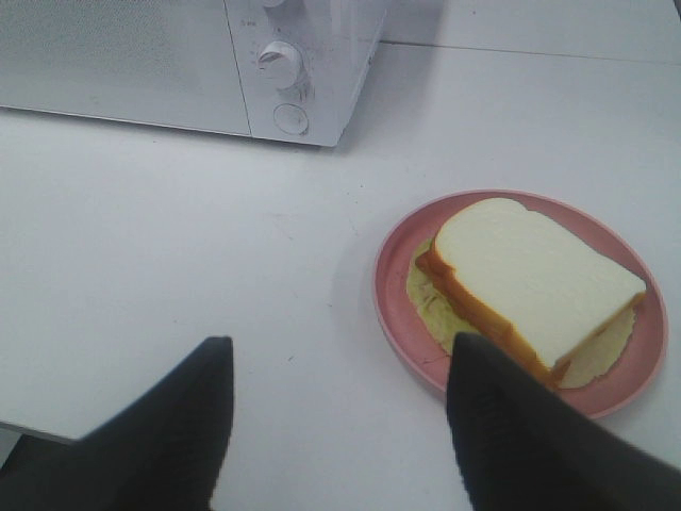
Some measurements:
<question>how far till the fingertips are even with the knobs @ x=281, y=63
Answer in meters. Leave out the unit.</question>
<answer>0.384</answer>
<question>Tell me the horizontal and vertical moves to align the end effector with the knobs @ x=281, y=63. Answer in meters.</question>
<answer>0.043 to the left, 0.047 up</answer>
